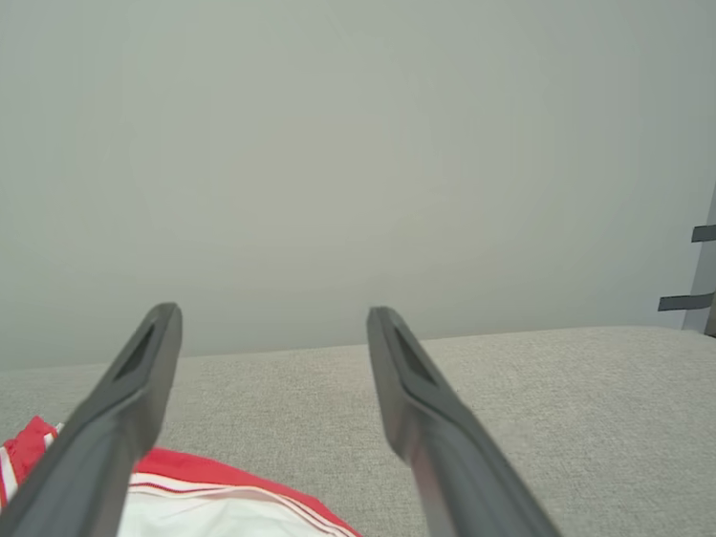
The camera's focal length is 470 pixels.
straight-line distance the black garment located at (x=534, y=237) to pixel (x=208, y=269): Not in frame.
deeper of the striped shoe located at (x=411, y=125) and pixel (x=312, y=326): Not visible.
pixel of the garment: (x=221, y=534)
